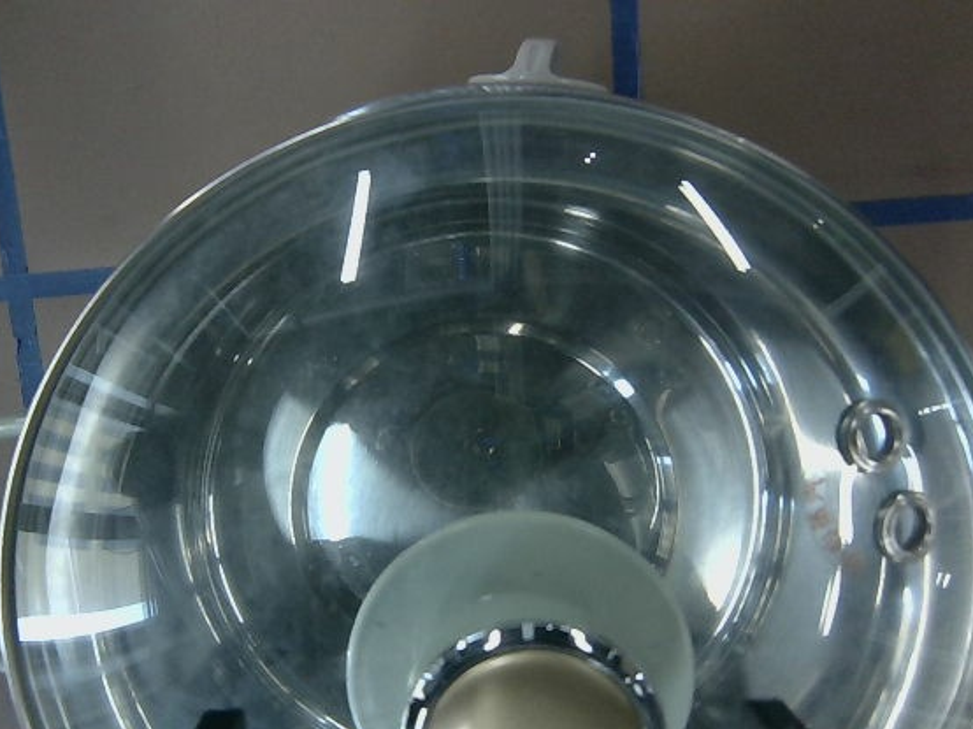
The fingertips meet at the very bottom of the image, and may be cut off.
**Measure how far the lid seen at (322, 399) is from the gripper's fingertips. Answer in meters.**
Approx. 0.138 m.

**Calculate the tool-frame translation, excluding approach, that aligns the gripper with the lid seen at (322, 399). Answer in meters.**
Left 0.047 m; up 0.055 m.

